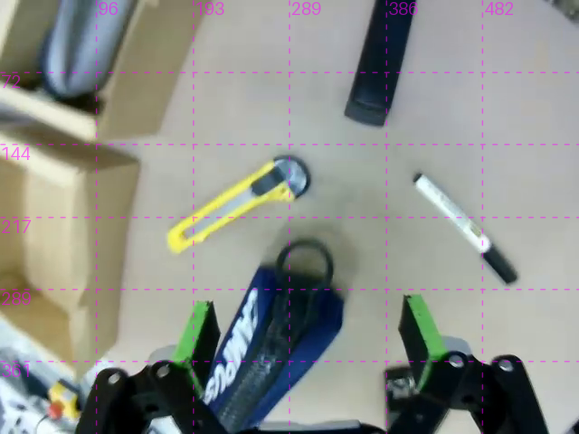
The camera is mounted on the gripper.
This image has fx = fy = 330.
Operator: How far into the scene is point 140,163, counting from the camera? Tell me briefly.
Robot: The distance from the camera to point 140,163 is 11.5 in.
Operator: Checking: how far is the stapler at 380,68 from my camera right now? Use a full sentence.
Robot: The distance between the lens and the stapler at 380,68 is 7.7 in.
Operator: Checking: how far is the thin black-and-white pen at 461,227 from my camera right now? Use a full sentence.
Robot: The thin black-and-white pen at 461,227 has a depth from the camera of 10.0 in.
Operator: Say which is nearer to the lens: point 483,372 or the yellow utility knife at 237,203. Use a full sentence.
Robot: The nearer to the camera, of point 483,372 and the yellow utility knife at 237,203, is point 483,372.
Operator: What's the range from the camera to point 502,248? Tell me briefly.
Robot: Point 502,248 has a depth from the camera of 10.0 in.
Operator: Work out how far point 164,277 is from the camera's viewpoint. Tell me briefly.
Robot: The distance between the lens and point 164,277 is 12.6 in.
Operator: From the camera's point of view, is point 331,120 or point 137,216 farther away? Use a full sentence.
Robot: Depth comparison of point 137,216 and point 331,120: the farther is point 137,216.
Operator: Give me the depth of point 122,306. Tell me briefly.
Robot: Along the camera's viewing axis, point 122,306 is 13.5 in out.
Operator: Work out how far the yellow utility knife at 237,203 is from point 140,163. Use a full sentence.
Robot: The yellow utility knife at 237,203 and point 140,163 sit about 4.3 in from each other.
